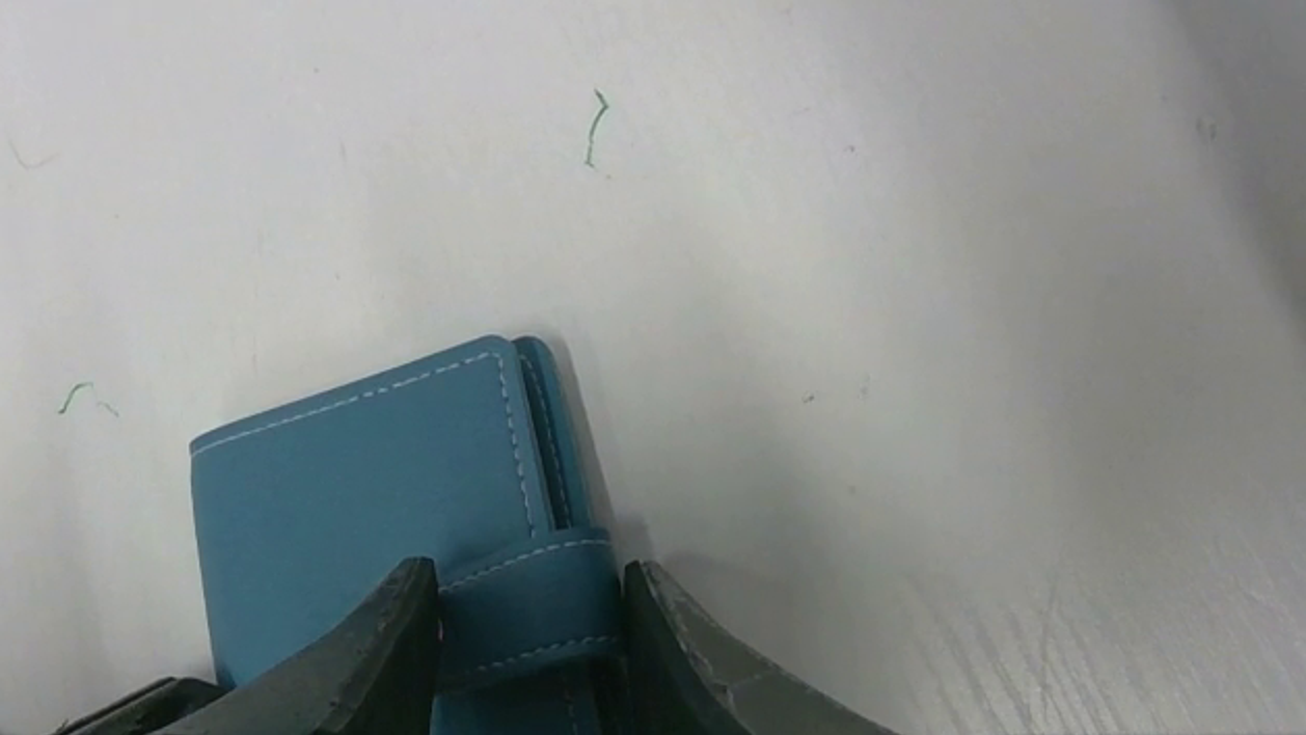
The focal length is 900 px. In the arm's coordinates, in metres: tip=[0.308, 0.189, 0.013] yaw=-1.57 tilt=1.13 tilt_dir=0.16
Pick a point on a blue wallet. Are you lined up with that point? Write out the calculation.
Blue wallet: pixel (418, 464)
Going straight down, the gripper lands at: (530, 577)
Error right in the picture ≈ -0.022 m
Error up in the picture ≈ 0.021 m
Picture right, in the arm's axes = (cos(yaw), sin(yaw)) = (cos(-1.57), sin(-1.57)) = (0.001, -1.000)
Picture up, in the arm's axes = (-sin(yaw), cos(yaw)) = (1.000, 0.001)
Move = error right * picture right + error up * picture up = -0.022 * (0.001, -1.000) + 0.021 * (1.000, 0.001) = (0.021, 0.022) m
Goal = tip + move = (0.308, 0.189) + (0.021, 0.022) = (0.329, 0.211) m
Distance to move = sqrt(0.021^2 + 0.022^2) = 0.030 m
Lined up (within 0.02 m)? 0.030 >= 0.02, so no
